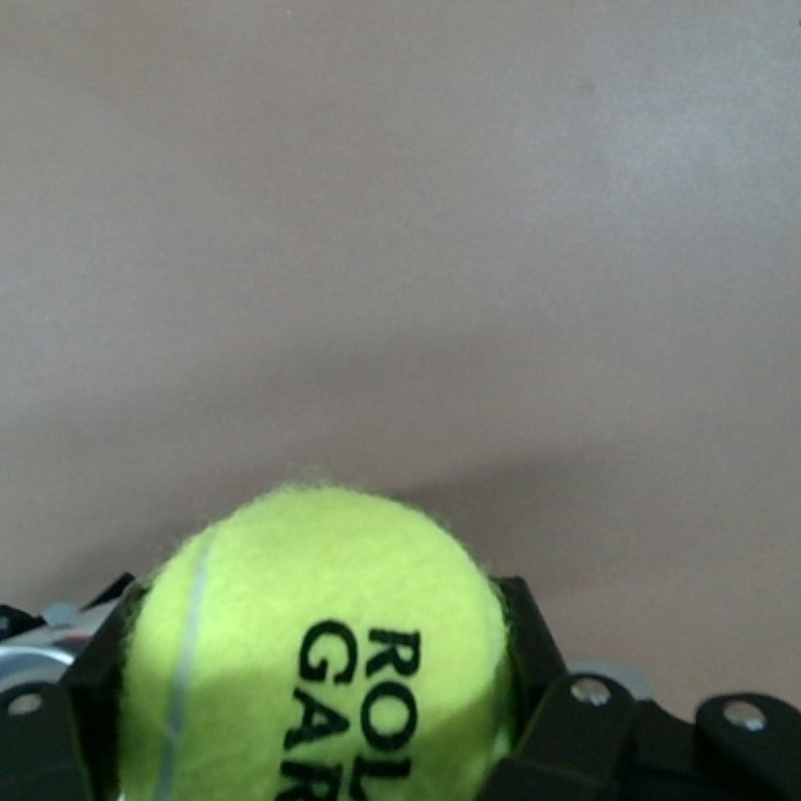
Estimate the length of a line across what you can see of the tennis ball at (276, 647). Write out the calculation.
Physical size ≈ 6.1 cm
Edge pixels: (126, 647), (507, 647)
Size in pixels = 507 - 126 = 381 px
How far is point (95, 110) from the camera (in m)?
0.461
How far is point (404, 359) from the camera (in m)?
0.447
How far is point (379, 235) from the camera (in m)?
0.444
